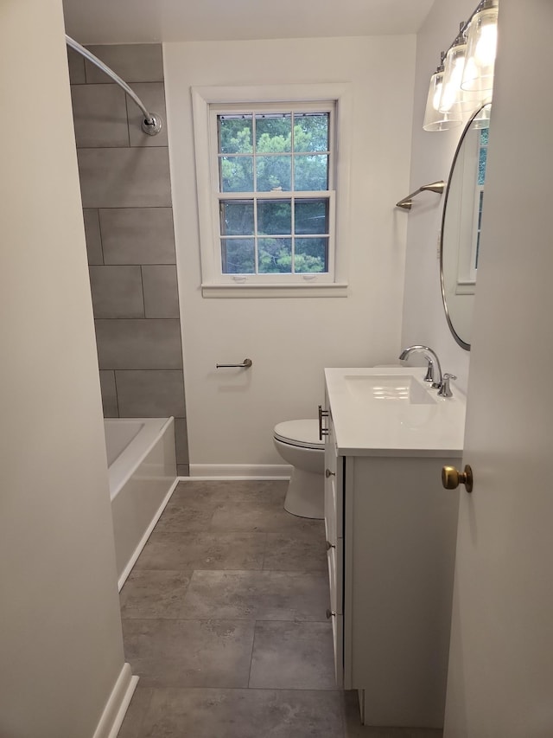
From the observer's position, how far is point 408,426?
4.69ft

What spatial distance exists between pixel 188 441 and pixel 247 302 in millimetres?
954

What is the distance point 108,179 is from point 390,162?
62.2 inches

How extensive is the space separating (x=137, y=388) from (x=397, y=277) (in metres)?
1.70

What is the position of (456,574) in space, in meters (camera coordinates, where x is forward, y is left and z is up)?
(1.08, -0.40, -0.46)

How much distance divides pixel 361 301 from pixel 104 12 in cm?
191

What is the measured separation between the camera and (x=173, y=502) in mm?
2828

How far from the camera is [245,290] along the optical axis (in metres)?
2.86

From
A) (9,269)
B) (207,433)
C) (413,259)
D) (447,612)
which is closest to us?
(9,269)

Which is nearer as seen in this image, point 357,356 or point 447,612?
point 447,612

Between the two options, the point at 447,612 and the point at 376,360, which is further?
the point at 376,360

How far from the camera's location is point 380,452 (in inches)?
49.4

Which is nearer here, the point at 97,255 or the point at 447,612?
the point at 447,612

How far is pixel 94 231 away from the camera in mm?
2811

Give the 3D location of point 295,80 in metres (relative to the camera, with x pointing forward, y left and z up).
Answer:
(2.60, -0.10, 1.54)

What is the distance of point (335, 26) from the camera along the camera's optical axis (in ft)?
7.97

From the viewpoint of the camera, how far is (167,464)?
2902 millimetres

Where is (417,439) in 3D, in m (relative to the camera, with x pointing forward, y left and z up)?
(1.31, -0.38, -0.19)

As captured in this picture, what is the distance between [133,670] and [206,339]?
1766 millimetres

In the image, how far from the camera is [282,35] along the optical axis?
2502mm

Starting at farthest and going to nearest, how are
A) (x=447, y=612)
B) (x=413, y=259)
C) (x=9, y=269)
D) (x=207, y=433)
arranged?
(x=207, y=433), (x=413, y=259), (x=447, y=612), (x=9, y=269)

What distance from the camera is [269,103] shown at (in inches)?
106

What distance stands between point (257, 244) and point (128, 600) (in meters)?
1.96
